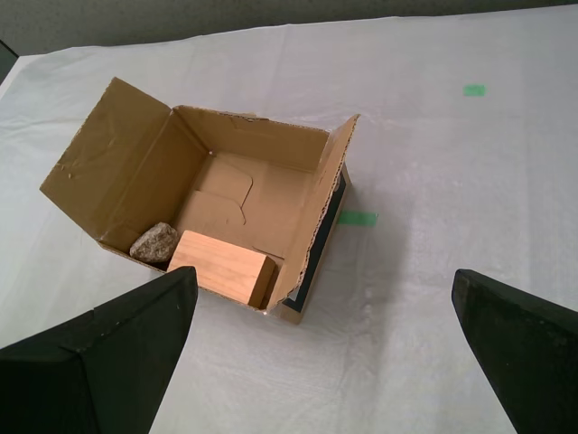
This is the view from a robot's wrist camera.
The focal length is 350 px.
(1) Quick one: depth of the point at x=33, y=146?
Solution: around 27.2 inches
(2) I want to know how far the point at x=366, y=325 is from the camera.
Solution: around 15.5 inches
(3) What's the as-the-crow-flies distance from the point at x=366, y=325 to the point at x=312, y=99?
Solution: around 13.9 inches
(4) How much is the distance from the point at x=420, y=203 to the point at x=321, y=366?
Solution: around 9.0 inches
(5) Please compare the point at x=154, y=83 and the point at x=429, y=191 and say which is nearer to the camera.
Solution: the point at x=429, y=191
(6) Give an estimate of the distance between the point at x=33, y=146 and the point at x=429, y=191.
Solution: around 29.2 inches
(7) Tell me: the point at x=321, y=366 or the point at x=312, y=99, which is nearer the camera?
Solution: the point at x=321, y=366
